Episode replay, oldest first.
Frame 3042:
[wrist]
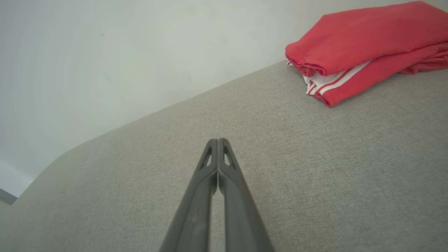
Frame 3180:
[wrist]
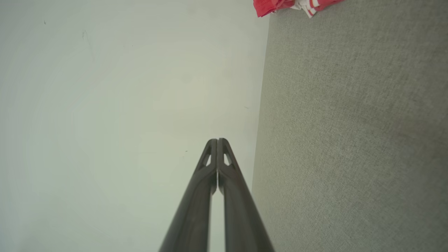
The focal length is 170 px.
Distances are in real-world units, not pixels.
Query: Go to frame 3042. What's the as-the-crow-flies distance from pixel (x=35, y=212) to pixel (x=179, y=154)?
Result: 341mm
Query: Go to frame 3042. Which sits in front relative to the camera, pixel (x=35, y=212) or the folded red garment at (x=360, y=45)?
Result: the folded red garment at (x=360, y=45)
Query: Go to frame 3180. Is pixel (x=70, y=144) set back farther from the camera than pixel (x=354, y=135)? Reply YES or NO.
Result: YES
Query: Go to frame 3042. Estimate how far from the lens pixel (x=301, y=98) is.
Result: 262mm
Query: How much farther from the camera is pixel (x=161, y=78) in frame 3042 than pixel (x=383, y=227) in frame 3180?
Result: 494mm
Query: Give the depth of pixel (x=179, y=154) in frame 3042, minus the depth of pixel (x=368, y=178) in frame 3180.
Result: 129mm
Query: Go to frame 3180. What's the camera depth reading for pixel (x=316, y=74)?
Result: 205mm
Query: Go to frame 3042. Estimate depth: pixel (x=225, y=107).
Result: 330mm
